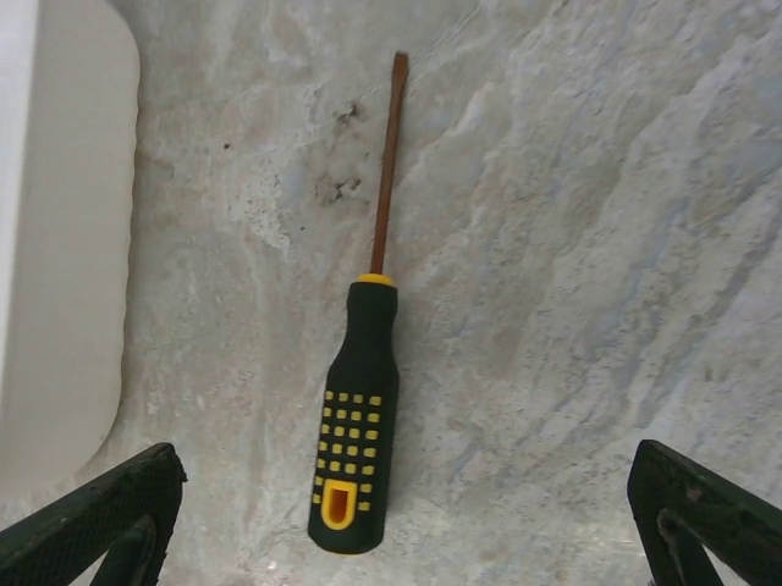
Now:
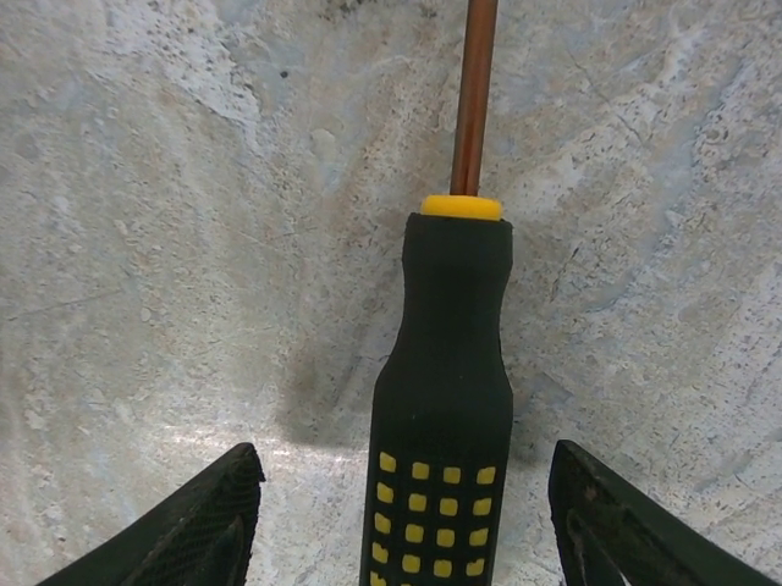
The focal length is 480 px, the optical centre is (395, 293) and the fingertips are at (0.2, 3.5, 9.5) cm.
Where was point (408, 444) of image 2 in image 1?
[338, 383]
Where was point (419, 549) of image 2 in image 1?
[341, 440]
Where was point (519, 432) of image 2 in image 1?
[414, 409]
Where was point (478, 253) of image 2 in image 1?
[381, 299]
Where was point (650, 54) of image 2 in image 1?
[463, 216]
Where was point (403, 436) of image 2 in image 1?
[338, 382]
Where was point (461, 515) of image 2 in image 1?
[362, 421]
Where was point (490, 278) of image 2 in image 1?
[386, 311]
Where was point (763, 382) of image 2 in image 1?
[541, 376]
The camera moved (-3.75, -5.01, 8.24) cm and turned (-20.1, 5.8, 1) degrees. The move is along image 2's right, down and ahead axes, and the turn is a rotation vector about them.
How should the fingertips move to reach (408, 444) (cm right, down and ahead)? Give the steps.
Match in image 1: (338, 383)
Lens distortion: small
With the camera's turn undone = (338, 383) rotated by (20.1, -5.8, -1) degrees = (288, 214)
Disparity in y = 214 - 444 = -230 px
Pixels from centre = 214 - 293 = -79 px
Depth = (focal length · move down - pixels from centre · move ahead) / disparity = (480 · (-5.01) - (-79) · 8.24) / (-230) = (-2404.8 - (-650.96)) / (-230) = -1753.84 / (-230) = 7.6 cm
Right of the camera = (x - centre x) · depth / focal length = (408 - 395) · 7.6 / 480 = 0.2 cm
Down from the camera = (y - centre y) · depth / focal length = (444 - 293) · 7.6 / 480 = 2.4 cm
From the fingertips = (right, down, depth) - fingertips = (0.2, 2.4, 7.6) - (0.2, 3.5, 9.5) = (0.0, -1.1, -1.9) cm
Between the fingers? maybe
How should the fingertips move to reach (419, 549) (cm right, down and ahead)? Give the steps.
Match in image 1: (341, 440)
Lens distortion: small
With the camera's turn undone = (341, 440) rotated by (20.1, -5.8, -1) degrees = (295, 269)
Disparity in y = 269 - 549 = -280 px
Pixels from centre = 269 - 293 = -24 px
Depth = (focal length · move down - pixels from centre · move ahead) / disparity = (480 · (-5.01) - (-24) · 8.24) / (-280) = (-2404.8 - (-197.76)) / (-280) = -2207.04 / (-280) = 7.9 cm
Right of the camera = (x - centre x) · depth / focal length = (419 - 395) · 7.9 / 480 = 0.4 cm
Down from the camera = (y - centre y) · depth / focal length = (549 - 293) · 7.9 / 480 = 4.2 cm
From the fingertips = (right, down, depth) - fingertips = (0.4, 4.2, 7.9) - (0.2, 3.5, 9.5) = (0.2, 0.7, -1.6) cm
Between the fingers? yes
